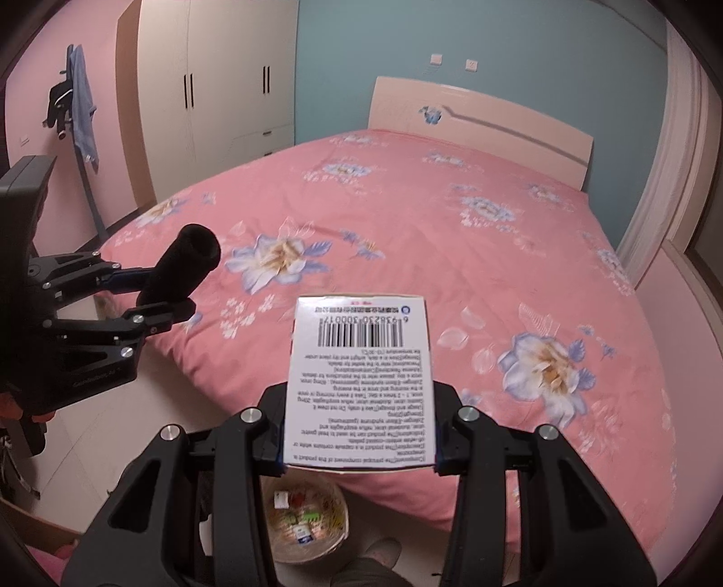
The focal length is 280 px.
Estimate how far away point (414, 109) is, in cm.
177.6
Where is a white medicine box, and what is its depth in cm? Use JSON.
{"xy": [361, 379], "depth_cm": 7.4}
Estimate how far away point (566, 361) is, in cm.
41.4
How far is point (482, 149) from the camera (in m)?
1.717
